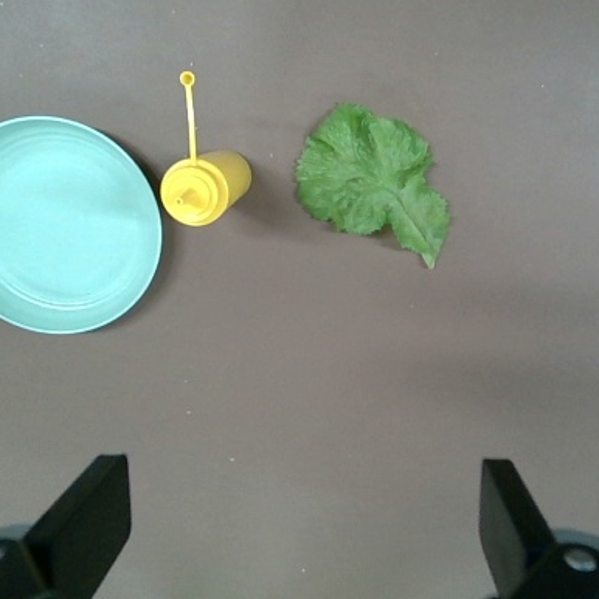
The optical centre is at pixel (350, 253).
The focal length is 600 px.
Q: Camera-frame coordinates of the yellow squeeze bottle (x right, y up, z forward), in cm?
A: (-9.8, 4.6, 40.0)
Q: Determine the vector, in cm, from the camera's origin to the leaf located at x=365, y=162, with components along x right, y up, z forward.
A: (1.4, 8.1, 52.8)
